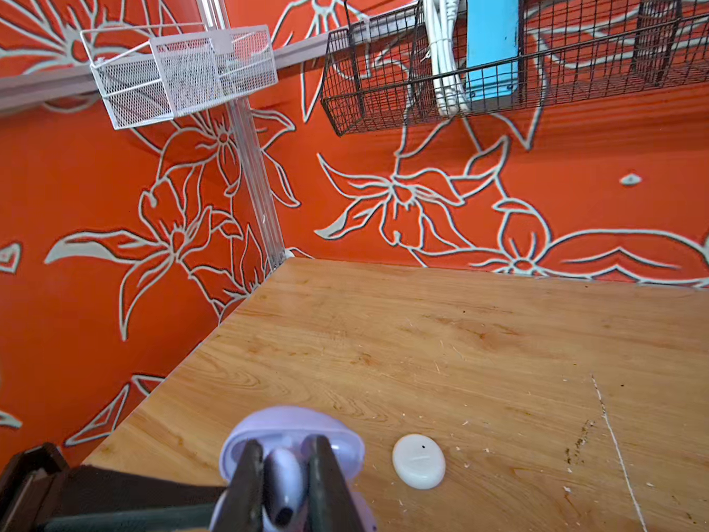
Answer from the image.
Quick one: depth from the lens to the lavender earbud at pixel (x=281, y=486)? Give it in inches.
around 3.7 in

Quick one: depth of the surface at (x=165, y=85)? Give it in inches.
around 15.4 in

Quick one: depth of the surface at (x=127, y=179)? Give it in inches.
around 20.0 in

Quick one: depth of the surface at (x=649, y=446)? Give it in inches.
around 15.4 in

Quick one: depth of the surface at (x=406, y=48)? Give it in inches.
around 22.2 in

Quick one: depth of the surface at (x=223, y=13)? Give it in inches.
around 24.9 in

